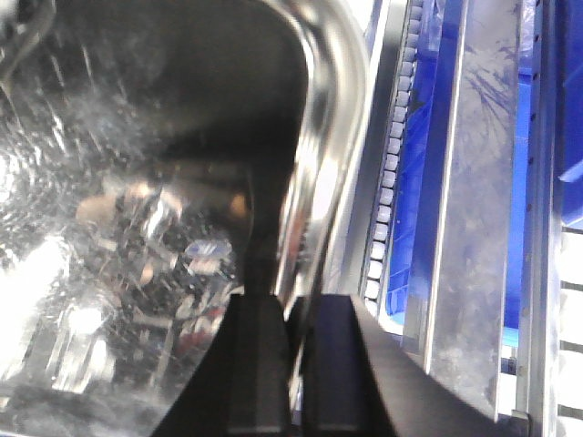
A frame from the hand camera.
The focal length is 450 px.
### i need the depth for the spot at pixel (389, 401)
70mm

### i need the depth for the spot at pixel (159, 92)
172mm

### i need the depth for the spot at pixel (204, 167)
174mm

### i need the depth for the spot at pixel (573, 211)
283mm

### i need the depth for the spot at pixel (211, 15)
152mm

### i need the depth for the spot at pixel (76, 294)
187mm

